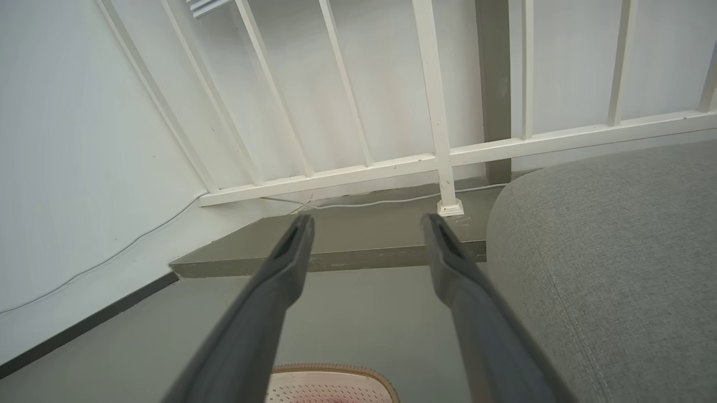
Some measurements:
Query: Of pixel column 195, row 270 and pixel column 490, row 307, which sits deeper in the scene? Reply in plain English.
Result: The farther one is pixel column 195, row 270.
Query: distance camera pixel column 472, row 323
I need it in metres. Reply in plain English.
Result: About 0.069m from the camera.
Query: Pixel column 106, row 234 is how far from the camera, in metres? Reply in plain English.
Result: Maybe 0.828m.
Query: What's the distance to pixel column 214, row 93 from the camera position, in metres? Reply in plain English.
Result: I'd say 0.737m.
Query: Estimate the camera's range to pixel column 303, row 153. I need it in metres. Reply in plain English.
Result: It's about 0.788m away.
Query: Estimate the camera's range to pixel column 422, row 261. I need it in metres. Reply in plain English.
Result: It's about 0.716m away.
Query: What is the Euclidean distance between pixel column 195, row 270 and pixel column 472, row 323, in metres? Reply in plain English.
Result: It comes to 1.094m.
